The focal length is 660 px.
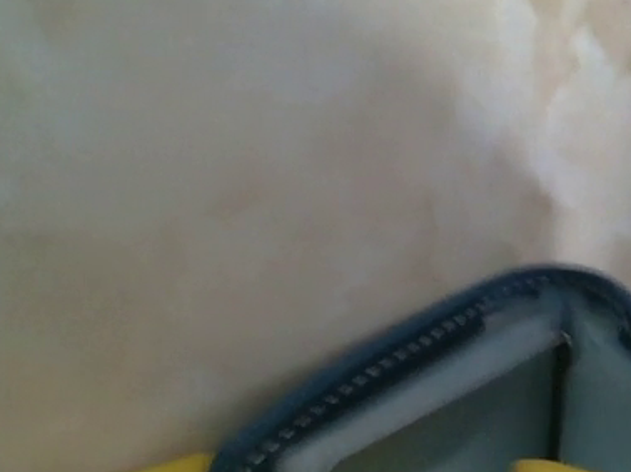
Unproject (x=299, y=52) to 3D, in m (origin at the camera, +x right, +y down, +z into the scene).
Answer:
(-0.002, -0.024, 0.085)

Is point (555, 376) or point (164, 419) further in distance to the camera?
point (555, 376)

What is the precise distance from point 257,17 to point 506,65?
4.6cm

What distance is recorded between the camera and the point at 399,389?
9.4 cm

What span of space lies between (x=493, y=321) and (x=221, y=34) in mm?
61

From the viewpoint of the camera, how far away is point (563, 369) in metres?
0.109

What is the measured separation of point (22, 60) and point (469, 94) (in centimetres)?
6.5

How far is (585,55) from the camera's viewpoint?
11.7cm

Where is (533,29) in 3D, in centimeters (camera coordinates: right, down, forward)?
(3.7, -3.5, 10.8)

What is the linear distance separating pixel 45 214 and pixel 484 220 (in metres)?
0.071

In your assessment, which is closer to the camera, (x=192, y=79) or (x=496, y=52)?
(x=192, y=79)

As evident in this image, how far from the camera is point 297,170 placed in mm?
89

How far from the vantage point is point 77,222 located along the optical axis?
2.95 inches

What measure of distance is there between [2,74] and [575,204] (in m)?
0.102

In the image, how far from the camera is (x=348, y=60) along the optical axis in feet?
0.293

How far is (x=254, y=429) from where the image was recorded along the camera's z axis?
3.57 inches

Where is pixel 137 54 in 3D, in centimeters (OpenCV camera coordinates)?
(-1.9, -2.0, 7.4)

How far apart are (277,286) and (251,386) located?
15 millimetres

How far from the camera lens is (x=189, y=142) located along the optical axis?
80 mm

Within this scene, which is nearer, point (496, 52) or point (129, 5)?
point (129, 5)

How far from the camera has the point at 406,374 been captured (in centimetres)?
9.7
